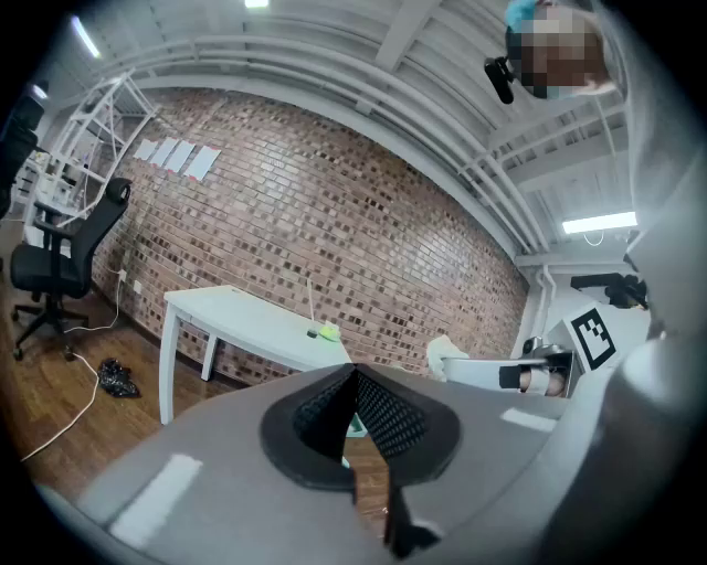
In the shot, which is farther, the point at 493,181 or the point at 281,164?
the point at 493,181

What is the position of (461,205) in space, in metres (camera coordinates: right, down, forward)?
(1.206, -0.826, 1.551)

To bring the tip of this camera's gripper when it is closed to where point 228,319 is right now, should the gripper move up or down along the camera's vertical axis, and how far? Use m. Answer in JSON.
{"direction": "down", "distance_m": 0.097}

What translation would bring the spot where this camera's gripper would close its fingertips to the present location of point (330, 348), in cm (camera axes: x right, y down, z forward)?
(-10.8, 27.5, 66.1)

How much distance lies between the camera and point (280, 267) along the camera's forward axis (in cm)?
108.6

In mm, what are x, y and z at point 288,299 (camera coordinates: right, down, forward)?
(-433, 131, 1106)

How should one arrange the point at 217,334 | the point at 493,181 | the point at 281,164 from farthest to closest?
the point at 493,181, the point at 281,164, the point at 217,334

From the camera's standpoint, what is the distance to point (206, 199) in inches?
35.99

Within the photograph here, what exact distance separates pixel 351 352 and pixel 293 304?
1.909 feet

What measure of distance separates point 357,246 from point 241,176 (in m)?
1.036

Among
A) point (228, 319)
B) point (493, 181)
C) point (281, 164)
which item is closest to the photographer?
point (228, 319)

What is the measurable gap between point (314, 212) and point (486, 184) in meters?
1.732

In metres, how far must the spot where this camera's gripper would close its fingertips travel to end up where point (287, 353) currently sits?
0.542

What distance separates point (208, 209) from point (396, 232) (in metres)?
1.458

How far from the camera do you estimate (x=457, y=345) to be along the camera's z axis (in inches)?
61.34

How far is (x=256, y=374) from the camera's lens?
105.4cm

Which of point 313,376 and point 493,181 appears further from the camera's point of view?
point 493,181

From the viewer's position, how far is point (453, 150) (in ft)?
3.714

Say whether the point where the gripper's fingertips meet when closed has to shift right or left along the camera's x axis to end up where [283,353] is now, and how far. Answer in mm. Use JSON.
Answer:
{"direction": "left", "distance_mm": 251}

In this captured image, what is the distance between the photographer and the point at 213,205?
93.6 centimetres

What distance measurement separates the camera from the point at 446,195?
1.490 meters

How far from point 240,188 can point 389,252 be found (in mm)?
1238

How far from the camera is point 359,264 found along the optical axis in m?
1.239

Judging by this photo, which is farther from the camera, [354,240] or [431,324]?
[431,324]

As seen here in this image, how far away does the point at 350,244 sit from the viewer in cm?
121.8

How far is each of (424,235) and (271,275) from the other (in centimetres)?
130.5

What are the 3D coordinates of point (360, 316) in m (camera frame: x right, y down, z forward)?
(0.069, 0.271, 1.247)
